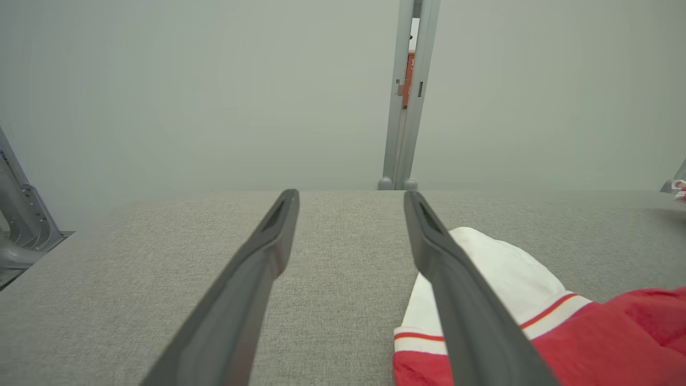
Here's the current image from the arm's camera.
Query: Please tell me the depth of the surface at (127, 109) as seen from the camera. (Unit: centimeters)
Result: Approx. 60.6 cm.
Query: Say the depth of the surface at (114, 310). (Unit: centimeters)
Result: Approx. 21.5 cm.
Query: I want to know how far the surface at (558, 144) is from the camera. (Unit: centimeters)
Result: Approx. 70.6 cm.
